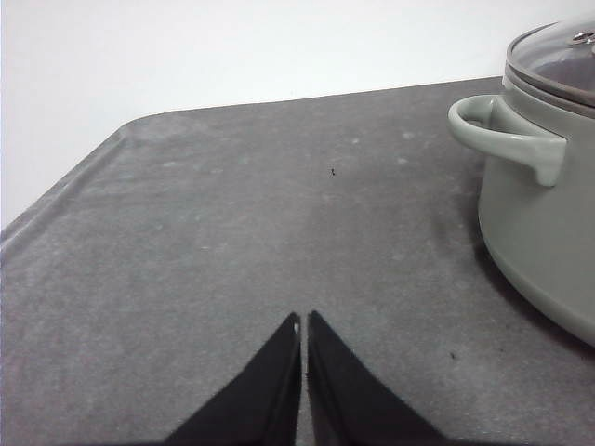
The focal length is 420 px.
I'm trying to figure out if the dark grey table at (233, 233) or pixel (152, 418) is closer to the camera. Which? pixel (152, 418)
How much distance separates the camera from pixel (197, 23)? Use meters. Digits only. 0.672
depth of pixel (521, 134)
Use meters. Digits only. 0.218
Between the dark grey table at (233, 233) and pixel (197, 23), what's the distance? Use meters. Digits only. 0.441
